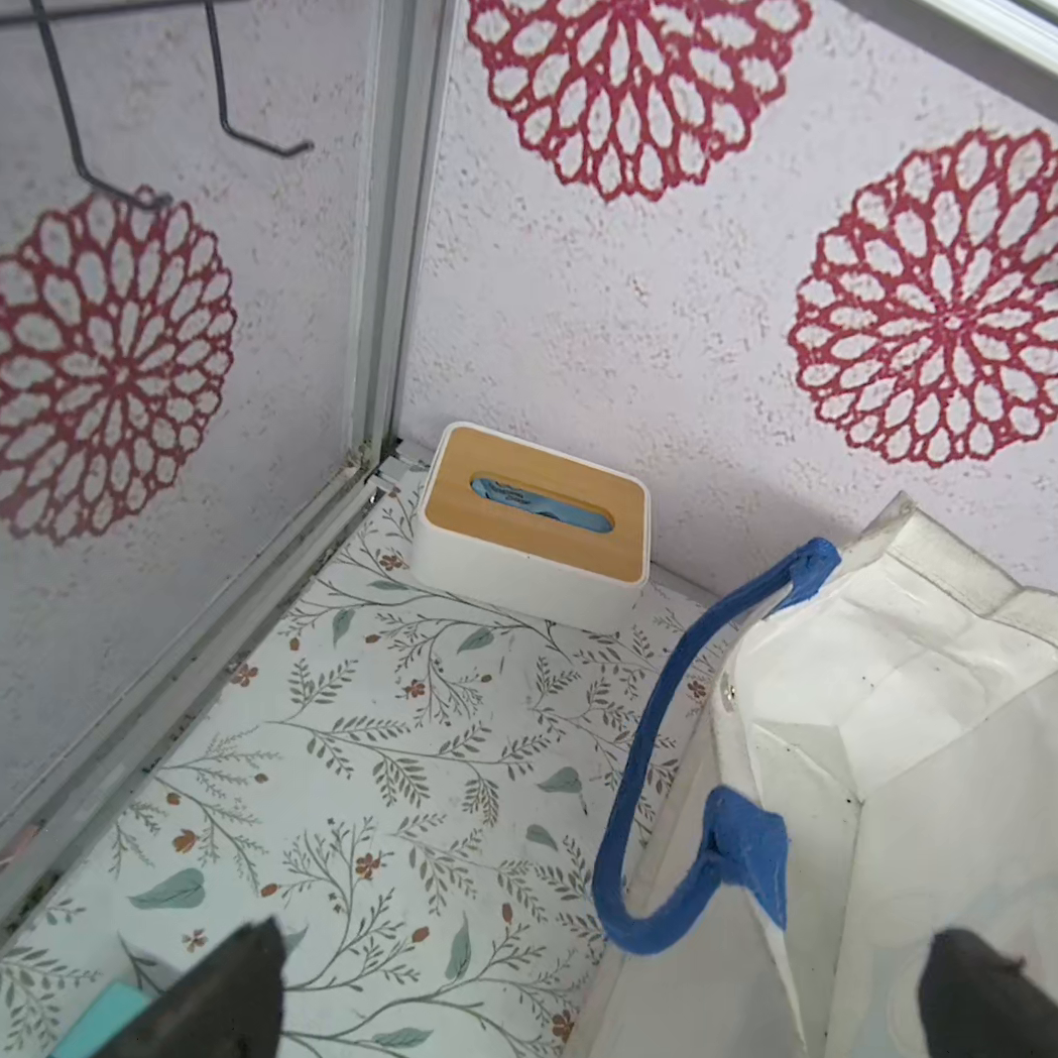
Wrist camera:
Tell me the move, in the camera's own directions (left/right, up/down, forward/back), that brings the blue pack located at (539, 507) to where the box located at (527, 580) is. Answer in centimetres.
0.6 centimeters left; 5.4 centimeters down; 1.8 centimeters back.

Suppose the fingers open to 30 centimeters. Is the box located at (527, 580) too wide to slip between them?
No.

